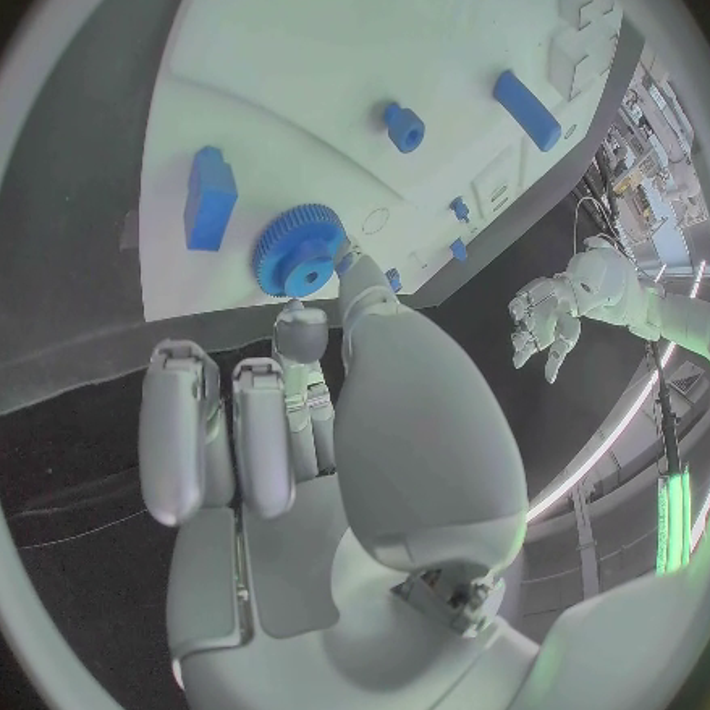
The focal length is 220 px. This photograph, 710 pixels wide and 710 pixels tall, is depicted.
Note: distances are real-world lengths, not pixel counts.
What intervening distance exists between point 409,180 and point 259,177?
8.6cm

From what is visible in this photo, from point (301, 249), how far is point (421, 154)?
0.079 m

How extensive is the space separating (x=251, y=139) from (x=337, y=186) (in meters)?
0.054

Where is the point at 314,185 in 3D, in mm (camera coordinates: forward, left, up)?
(96, 21, 69)

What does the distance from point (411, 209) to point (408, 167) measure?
0.060m

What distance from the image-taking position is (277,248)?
103 mm

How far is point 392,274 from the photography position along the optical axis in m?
0.237

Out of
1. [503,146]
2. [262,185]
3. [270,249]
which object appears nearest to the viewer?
[262,185]

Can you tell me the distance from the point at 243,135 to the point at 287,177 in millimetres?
28

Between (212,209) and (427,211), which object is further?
(427,211)

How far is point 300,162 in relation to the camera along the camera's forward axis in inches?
3.18

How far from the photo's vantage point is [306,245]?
0.360 ft

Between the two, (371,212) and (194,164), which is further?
(371,212)

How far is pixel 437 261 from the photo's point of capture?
31.1 centimetres

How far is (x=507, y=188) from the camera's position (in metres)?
0.185

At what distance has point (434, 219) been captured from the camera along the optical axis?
191 mm

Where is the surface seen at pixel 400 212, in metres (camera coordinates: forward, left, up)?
(0.156, -0.036, 0.090)

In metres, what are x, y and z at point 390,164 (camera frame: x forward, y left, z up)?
(0.093, -0.018, 0.077)

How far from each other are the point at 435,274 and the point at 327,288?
26.2 centimetres

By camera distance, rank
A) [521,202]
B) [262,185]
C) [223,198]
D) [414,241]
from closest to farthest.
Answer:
[223,198], [262,185], [414,241], [521,202]

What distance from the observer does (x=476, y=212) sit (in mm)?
225

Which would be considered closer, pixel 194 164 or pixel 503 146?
pixel 194 164

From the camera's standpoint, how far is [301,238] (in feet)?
0.352
